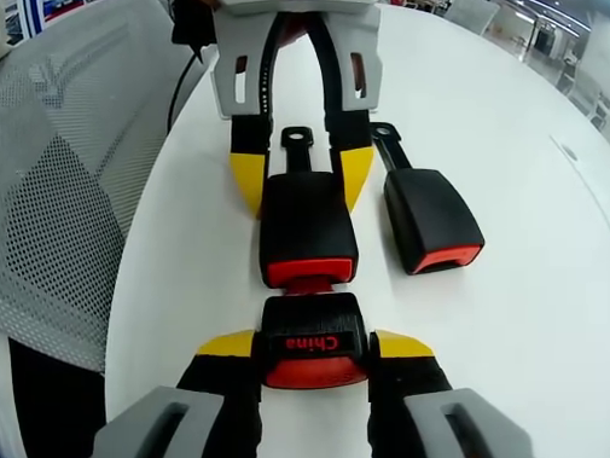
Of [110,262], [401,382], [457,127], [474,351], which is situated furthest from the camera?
[457,127]

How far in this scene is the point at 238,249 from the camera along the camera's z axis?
0.528 feet

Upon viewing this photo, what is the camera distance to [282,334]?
10.9cm

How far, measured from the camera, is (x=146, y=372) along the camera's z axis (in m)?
0.111

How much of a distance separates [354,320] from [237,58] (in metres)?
0.145

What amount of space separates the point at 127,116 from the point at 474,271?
0.342 metres

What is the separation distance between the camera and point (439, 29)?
560mm

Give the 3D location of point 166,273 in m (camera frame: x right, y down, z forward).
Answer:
(-0.091, 0.029, 0.149)

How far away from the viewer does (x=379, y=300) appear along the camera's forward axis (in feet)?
0.467

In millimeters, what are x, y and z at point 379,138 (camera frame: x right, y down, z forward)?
(67, -81, 213)

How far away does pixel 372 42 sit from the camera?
0.114 metres

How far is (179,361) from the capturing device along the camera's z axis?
11.8 cm

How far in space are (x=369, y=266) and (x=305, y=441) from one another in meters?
0.110

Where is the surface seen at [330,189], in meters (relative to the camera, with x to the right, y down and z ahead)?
(0.015, -0.024, 0.153)

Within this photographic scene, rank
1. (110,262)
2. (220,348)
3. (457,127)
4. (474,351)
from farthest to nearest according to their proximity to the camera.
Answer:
(457,127) > (110,262) > (474,351) > (220,348)

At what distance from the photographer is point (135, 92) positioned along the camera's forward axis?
0.210 metres

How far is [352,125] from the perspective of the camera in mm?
139

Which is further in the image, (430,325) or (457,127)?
(457,127)

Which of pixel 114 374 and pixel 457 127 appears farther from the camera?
pixel 457 127

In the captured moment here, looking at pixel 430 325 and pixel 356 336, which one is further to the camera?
pixel 430 325

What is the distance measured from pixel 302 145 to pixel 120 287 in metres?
0.179

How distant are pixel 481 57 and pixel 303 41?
474 mm

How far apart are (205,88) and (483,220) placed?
14.21 inches
